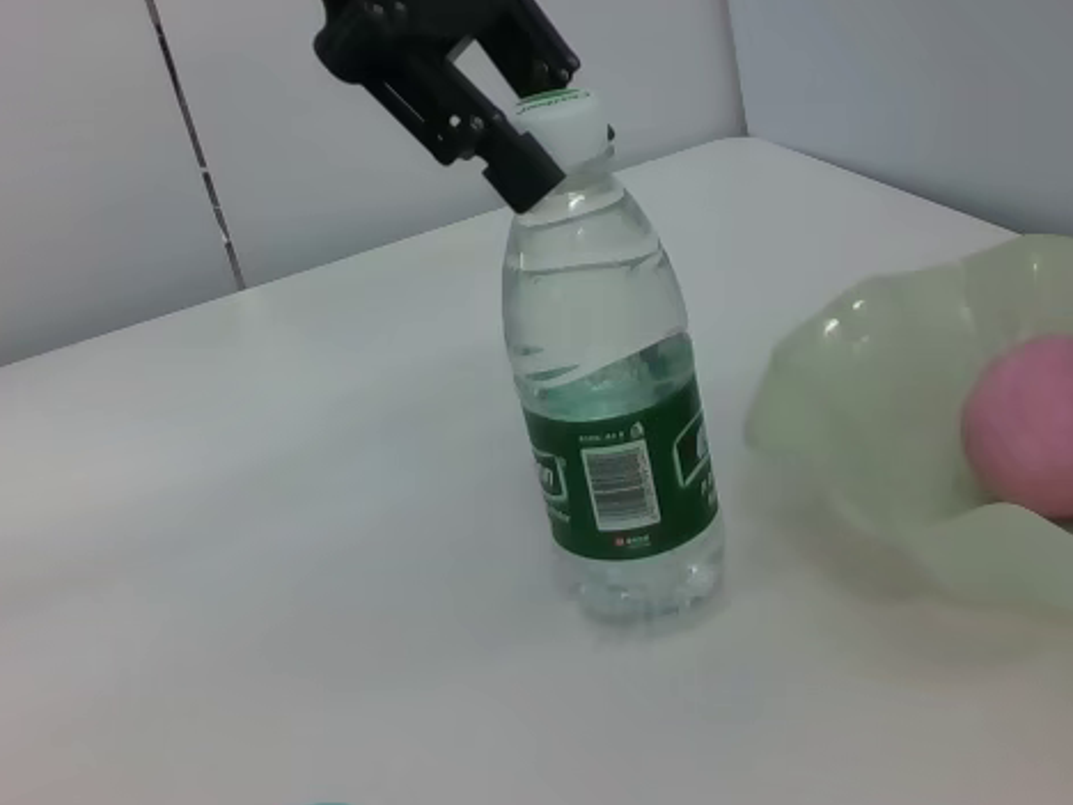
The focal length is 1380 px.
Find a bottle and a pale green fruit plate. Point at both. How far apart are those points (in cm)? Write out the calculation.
Bottle: at (599, 354), depth ≈ 43.4 cm
Pale green fruit plate: at (865, 388), depth ≈ 53.6 cm
Offset across the image ≈ 10.9 cm
Depth offset = 53.6 - 43.4 = 10.2 cm
Total distance = √(offset across the image² + depth offset²) = √(10.9² + 10.2²) = 14.9 cm
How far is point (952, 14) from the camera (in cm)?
72.1
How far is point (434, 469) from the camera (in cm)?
61.4
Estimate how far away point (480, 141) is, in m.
0.41
